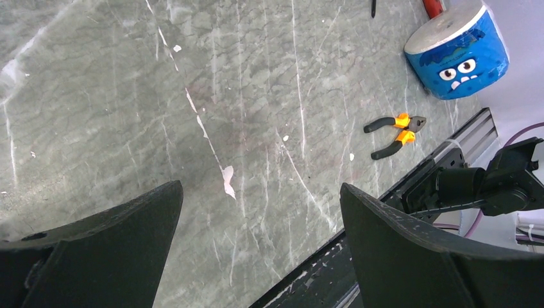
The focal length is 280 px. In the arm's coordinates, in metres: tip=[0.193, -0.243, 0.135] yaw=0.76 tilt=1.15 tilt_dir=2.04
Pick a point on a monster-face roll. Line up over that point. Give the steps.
Monster-face roll: pixel (456, 51)
Where the gripper would land: (190, 193)
Error right in the image ~ 0.330 m
Error up in the image ~ 0.205 m
Image right, in the arm's axes = (cos(yaw), sin(yaw)) = (cos(0.76), sin(0.76)) = (0.725, 0.689)
Image up, in the arm's axes = (-sin(yaw), cos(yaw)) = (-0.689, 0.725)
Move = error right * image right + error up * image up = 0.330 * (0.725, 0.689) + 0.205 * (-0.689, 0.725) = (0.098, 0.376) m
Goal = tip + move = (0.193, -0.243) + (0.098, 0.376) = (0.291, 0.133) m
Distance to move = sqrt(0.098**2 + 0.376**2) = 0.389 m
Already lined up (within 0.02 m)? 0.389 >= 0.02, so no
